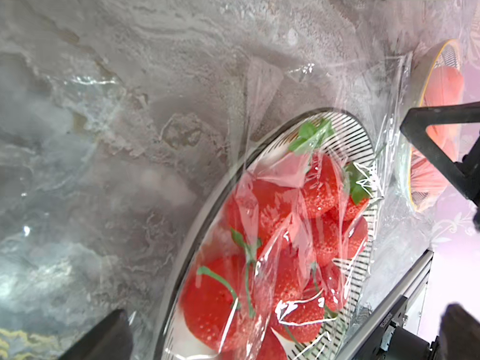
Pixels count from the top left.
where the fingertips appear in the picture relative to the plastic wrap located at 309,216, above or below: below
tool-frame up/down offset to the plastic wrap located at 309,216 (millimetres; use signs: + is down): 31
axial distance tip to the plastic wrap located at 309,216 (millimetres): 84
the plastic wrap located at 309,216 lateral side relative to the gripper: right
